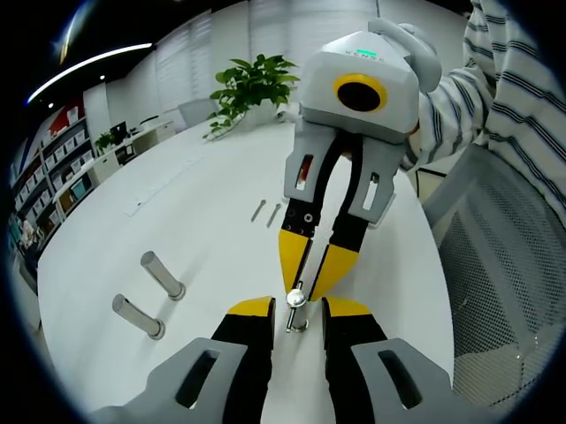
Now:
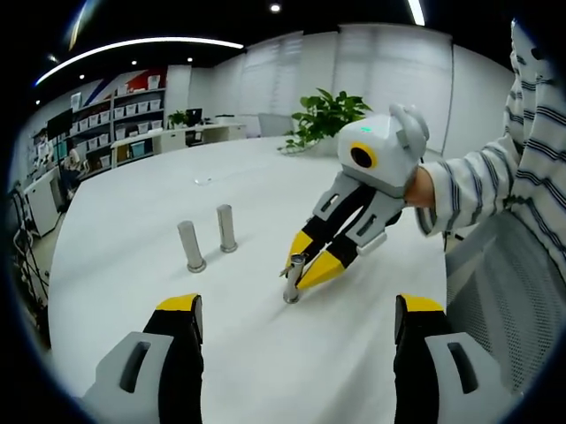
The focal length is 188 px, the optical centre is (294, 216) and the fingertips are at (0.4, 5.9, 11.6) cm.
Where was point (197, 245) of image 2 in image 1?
[141, 312]
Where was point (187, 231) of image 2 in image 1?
[122, 305]
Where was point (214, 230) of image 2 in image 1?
[150, 284]
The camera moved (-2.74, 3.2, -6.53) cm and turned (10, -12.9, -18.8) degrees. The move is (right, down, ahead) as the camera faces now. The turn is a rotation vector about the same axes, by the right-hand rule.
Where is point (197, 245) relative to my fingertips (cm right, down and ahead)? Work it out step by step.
Same point in image 1: (141, 312)
Lens distortion: too large to triangulate
Depth ≈ 20.2 cm
Right of the camera ≈ -11.7 cm
Down from the camera ≈ 3.5 cm
From the fingertips = (right, down, depth) − fingertips = (-11.7, 3.5, 20.2) − (0.4, 5.9, 11.6) = (-12.1, -2.4, 8.6) cm
Between the fingers? no
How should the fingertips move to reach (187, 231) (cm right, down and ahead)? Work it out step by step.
Same point in image 1: (122, 305)
Lens distortion: too large to triangulate
Depth ≈ 18.3 cm
Right of the camera ≈ -11.8 cm
Down from the camera ≈ 1.7 cm
From the fingertips = (right, down, depth) − fingertips = (-11.8, 1.7, 18.3) − (0.4, 5.9, 11.6) = (-12.2, -4.2, 6.7) cm
Between the fingers? no
